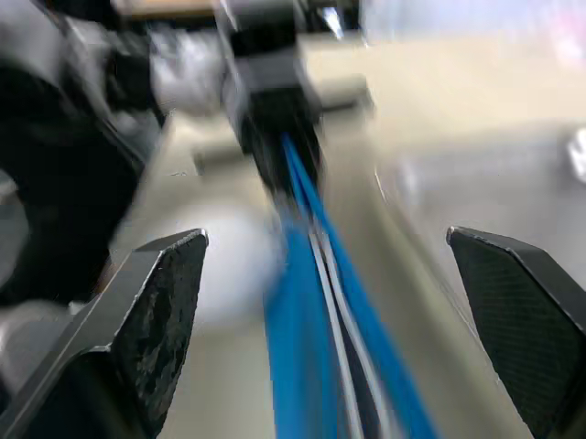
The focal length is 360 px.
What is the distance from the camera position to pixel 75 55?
298 millimetres

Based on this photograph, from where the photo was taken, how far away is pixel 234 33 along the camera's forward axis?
214 mm

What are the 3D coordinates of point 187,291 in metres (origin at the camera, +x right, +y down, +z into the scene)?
(-0.024, 0.018, 0.083)

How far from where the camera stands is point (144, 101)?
0.321 meters

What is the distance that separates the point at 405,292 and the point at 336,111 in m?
0.122

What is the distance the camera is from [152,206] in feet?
1.032

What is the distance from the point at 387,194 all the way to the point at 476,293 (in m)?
0.215

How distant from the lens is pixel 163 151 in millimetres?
415

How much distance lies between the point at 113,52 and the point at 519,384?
0.352 m

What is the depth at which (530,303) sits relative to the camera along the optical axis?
6.6 cm

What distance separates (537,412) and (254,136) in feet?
0.610

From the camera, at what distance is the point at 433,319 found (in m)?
0.201

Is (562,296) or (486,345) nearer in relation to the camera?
(562,296)

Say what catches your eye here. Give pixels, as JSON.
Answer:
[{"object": "pack", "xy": [312, 283]}]

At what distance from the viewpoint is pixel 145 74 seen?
309 millimetres

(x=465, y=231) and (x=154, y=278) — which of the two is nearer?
(x=154, y=278)

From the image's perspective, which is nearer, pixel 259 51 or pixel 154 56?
pixel 259 51

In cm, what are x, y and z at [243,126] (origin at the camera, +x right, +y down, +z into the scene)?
(-3.0, -5.4, 22.0)
